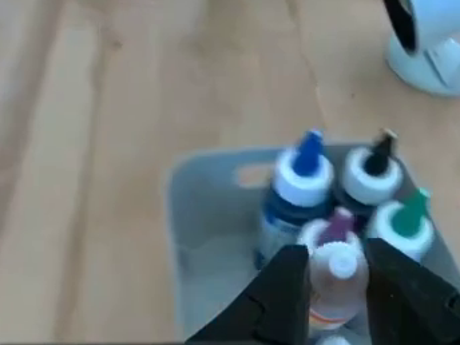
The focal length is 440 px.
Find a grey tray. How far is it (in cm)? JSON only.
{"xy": [213, 205], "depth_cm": 26.1}
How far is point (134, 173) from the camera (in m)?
0.318
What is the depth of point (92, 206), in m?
0.295
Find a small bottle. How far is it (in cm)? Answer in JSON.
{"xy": [400, 225], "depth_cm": 19.6}
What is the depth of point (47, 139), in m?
0.323
